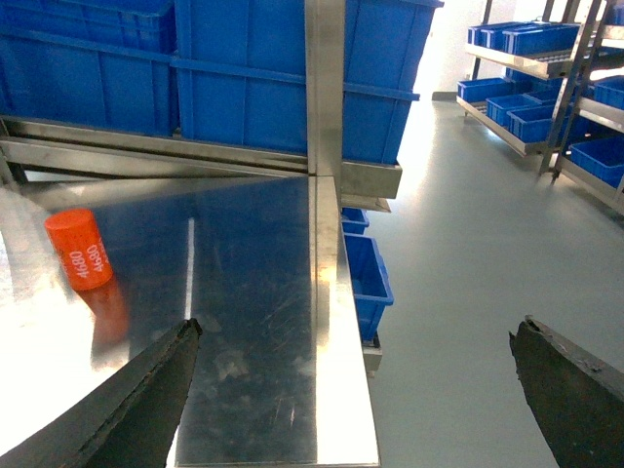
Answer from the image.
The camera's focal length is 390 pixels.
### From the fingertips, how far forward (along the gripper axis) is the capacitor at 79,249 (cm)? Return JSON.
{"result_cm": 28.6}

### Gripper needs to go left or right to reach the capacitor at 79,249? Return JSON.
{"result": "left"}

